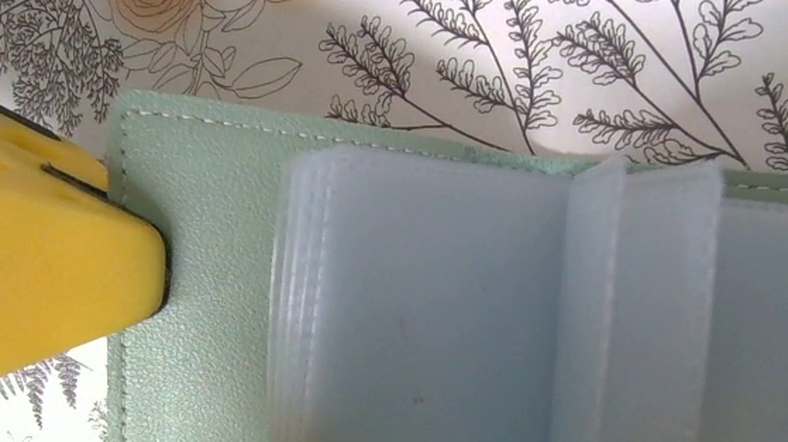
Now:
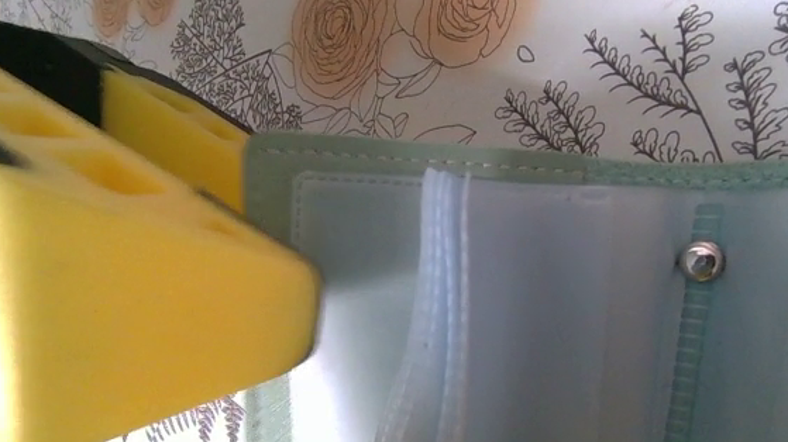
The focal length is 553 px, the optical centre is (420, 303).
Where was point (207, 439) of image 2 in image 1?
[40, 402]
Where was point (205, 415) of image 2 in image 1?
[34, 378]
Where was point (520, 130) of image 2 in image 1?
[342, 61]
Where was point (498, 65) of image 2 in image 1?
[318, 0]
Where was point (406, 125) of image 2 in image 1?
[234, 59]
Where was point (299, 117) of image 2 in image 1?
[120, 51]
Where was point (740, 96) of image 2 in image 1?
[517, 30]
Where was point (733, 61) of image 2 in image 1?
[510, 0]
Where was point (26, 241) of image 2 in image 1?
out of view
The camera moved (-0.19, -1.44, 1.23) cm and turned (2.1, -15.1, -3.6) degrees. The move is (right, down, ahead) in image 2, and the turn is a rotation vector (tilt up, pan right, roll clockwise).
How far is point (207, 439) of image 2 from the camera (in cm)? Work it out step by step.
Same point in image 1: (40, 402)
Lens distortion: small
Without the rotation = (40, 402) rotated by (-2.1, 15.1, 3.6) degrees = (219, 392)
Disparity in y = 392 - 439 = -47 px
Pixels from centre = 392 - 303 = 89 px
Depth = (focal length * move down - pixels from centre * move ahead) / disparity = (553 * (-1.44) - 89 * 1.23) / (-47) = (-796.32 - 109.47) / (-47) = -905.79 / (-47) = 19.3 cm
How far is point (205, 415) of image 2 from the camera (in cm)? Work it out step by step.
Same point in image 1: (34, 378)
Lens distortion: small
Without the rotation = (34, 378) rotated by (-2.1, 15.1, 3.6) degrees = (216, 371)
Disparity in y = 371 - 415 = -44 px
Pixels from centre = 371 - 303 = 68 px
Depth = (focal length * move down - pixels from centre * move ahead) / disparity = (553 * (-1.44) - 68 * 1.23) / (-44) = (-796.32 - 83.64) / (-44) = -879.96 / (-44) = 20.0 cm
